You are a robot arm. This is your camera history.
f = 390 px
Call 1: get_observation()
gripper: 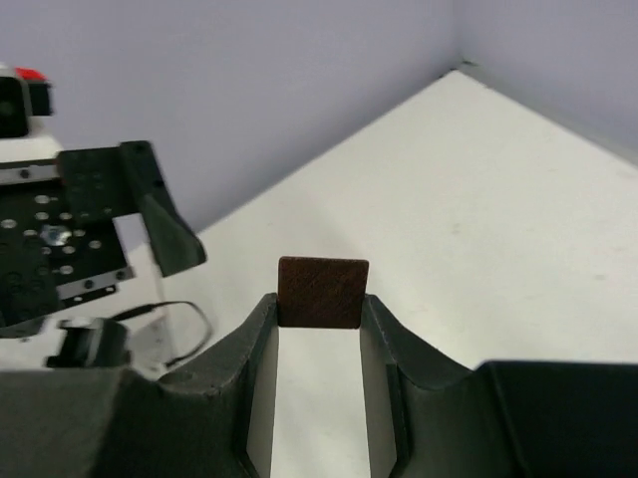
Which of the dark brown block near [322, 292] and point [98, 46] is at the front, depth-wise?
the dark brown block near [322, 292]
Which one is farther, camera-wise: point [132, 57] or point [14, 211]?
point [132, 57]
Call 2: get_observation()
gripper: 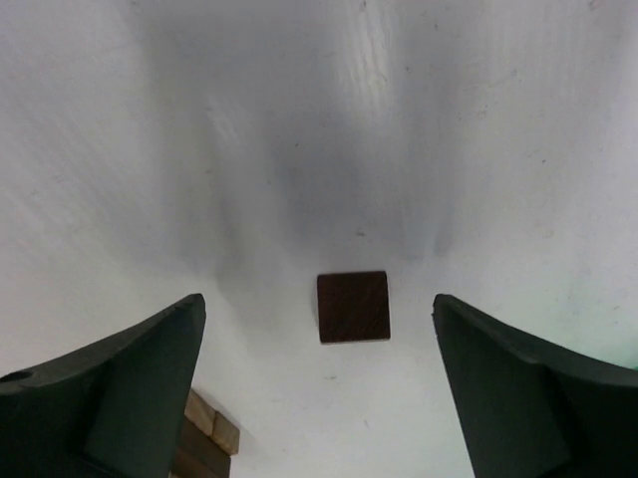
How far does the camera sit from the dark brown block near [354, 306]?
around 163 millimeters
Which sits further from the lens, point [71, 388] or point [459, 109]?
point [459, 109]
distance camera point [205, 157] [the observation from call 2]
around 125 millimeters
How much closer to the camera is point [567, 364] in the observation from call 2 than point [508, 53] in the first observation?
579 millimeters
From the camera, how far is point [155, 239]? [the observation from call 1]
around 272 millimeters
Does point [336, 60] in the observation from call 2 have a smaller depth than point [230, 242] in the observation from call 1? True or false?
true
